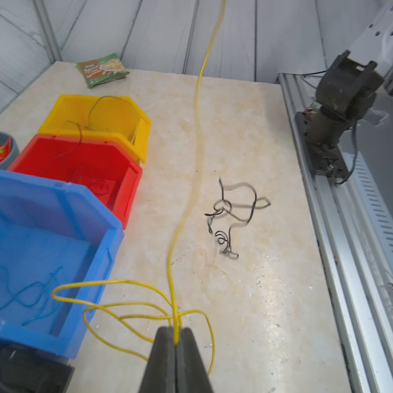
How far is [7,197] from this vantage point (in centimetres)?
25.9

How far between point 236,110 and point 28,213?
49.4 cm

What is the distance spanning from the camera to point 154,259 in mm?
313

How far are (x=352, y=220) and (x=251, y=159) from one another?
7.64 inches

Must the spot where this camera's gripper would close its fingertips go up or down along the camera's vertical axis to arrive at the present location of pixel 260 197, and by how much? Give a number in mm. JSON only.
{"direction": "up", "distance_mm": 53}

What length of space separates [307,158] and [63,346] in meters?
0.499

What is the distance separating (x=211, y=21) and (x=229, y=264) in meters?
0.634

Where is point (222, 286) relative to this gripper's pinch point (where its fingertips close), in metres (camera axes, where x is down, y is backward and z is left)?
(0.061, -0.212, -0.046)

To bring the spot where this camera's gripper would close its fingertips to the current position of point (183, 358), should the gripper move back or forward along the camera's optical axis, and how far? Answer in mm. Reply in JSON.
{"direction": "back", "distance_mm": 23}

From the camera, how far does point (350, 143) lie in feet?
1.746

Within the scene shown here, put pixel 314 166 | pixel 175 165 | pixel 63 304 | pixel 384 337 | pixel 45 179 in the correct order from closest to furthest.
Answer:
1. pixel 45 179
2. pixel 63 304
3. pixel 384 337
4. pixel 175 165
5. pixel 314 166

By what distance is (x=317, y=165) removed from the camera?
466 mm

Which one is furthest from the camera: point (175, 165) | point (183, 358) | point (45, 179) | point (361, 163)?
point (361, 163)

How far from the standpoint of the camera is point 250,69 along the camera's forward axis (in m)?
0.721

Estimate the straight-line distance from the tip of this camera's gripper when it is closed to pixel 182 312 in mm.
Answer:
202

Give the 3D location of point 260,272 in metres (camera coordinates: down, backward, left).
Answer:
(0.103, -0.325, -0.089)

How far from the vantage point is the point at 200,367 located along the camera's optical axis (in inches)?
2.58

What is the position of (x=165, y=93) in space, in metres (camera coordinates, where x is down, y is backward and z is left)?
(-0.254, -0.591, 0.085)

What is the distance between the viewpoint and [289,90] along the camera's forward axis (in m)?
0.648

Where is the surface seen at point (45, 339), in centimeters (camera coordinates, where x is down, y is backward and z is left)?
(12.0, -17.4, 13.5)

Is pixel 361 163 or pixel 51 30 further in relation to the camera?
pixel 51 30

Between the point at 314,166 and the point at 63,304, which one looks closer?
the point at 63,304

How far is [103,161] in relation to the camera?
0.358 meters

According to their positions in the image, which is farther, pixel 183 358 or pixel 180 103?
pixel 180 103

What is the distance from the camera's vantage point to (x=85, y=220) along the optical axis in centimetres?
27.1

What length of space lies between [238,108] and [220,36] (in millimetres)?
242

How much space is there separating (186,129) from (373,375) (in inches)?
18.31
